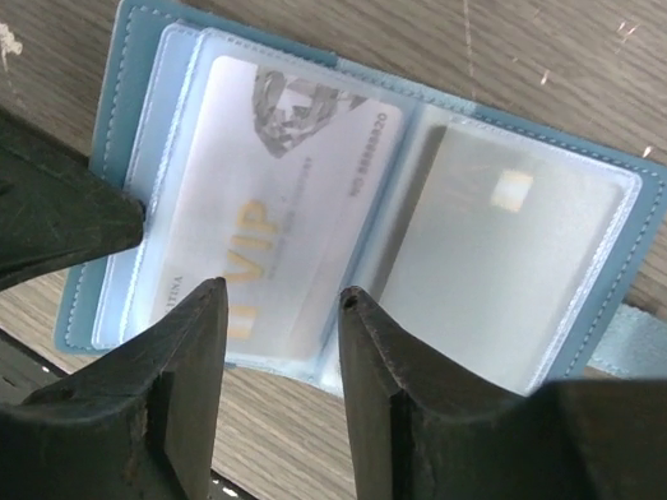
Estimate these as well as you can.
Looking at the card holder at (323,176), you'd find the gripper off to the left in this shot.
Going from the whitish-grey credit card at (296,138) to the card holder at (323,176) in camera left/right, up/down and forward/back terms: 0.007 m to the right, 0.010 m down and 0.006 m forward.
